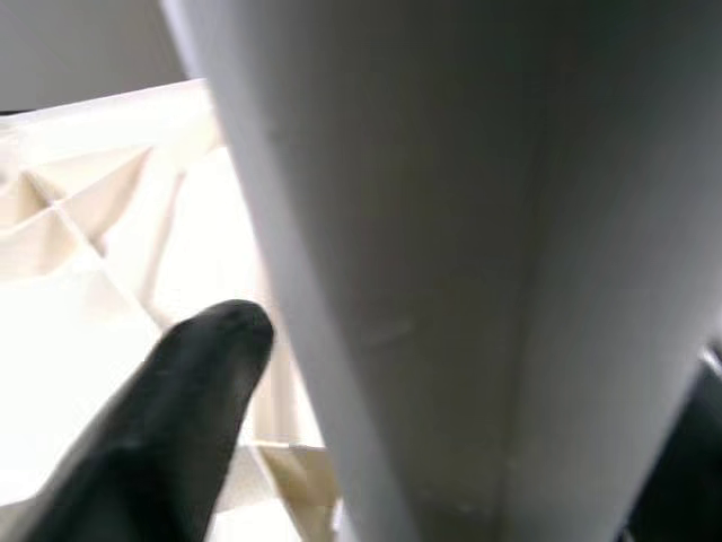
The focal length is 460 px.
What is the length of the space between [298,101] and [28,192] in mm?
370

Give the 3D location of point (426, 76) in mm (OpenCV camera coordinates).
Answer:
(7, -20, 48)

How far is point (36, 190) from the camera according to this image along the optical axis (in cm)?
34.7

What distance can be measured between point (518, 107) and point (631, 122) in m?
0.01

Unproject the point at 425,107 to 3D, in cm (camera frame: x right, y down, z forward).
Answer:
(0.7, -1.7, 5.0)

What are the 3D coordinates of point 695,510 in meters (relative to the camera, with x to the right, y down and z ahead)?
(0.045, 0.033, 0.061)

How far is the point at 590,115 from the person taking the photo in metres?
0.04

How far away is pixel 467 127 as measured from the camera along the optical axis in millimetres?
48

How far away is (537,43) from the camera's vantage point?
0.143ft

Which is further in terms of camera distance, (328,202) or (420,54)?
(328,202)

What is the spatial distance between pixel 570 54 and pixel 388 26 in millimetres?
19

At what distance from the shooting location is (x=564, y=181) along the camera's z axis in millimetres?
48

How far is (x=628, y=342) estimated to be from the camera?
5.7 centimetres

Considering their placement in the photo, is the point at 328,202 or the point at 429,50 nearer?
the point at 429,50

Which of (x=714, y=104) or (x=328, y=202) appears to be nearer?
(x=714, y=104)

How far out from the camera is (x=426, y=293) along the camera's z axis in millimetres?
58

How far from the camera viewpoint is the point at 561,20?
4.3 centimetres

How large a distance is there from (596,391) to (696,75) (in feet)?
0.12

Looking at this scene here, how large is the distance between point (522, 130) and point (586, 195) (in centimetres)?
1.0

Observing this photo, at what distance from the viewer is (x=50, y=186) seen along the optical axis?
349 millimetres

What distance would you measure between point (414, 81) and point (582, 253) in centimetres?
2.7
